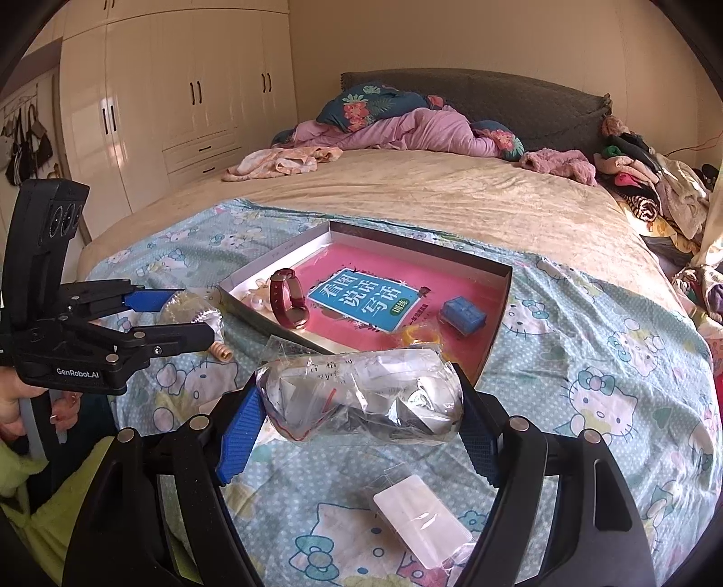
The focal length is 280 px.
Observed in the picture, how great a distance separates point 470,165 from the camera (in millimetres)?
1036

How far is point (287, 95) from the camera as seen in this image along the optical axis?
231.5 centimetres

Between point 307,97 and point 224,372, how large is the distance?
3.056 m

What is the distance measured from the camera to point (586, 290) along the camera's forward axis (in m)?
0.324

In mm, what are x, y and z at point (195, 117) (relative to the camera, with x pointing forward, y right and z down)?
(1653, -1363, -1497)

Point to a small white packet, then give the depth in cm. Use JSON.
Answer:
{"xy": [423, 520], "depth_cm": 13.5}

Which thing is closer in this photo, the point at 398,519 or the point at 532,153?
the point at 398,519

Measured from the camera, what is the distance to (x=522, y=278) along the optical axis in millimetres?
354

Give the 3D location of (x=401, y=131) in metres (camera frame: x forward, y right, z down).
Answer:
(1.328, 0.233, -0.914)

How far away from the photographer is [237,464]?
6.9 cm

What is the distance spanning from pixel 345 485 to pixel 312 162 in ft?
3.767

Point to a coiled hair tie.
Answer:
(220,349)

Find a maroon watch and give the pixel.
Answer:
(290, 304)

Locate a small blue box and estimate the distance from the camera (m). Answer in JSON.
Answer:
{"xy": [462, 315], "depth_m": 0.267}

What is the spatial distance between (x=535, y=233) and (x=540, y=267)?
0.562 feet

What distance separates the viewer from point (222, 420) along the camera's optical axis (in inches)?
2.88

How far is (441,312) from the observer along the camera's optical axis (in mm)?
289

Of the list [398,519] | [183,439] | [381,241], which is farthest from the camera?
[381,241]

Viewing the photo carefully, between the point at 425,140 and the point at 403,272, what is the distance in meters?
1.252

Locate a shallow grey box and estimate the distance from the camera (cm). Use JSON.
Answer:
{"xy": [500, 315], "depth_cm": 25.7}

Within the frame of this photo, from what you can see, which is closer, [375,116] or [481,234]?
[481,234]

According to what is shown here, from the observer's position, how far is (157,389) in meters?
0.238
